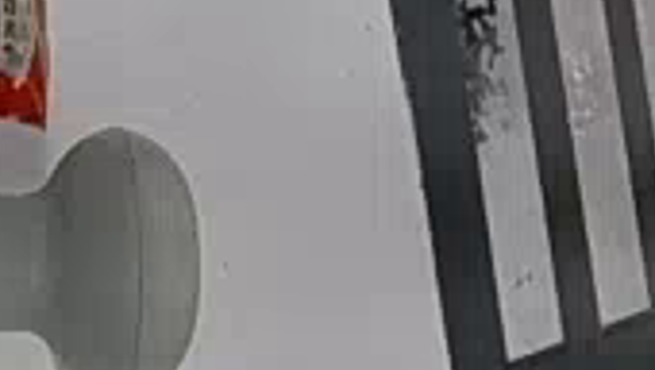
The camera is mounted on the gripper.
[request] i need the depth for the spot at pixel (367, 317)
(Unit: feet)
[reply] Approx. 1.8 feet.
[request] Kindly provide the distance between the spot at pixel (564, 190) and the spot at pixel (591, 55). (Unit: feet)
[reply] Approx. 2.2 feet.
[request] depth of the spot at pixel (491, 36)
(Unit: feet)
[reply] Approx. 8.9 feet.
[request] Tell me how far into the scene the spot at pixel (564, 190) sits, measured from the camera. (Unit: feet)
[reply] Approx. 9.8 feet.
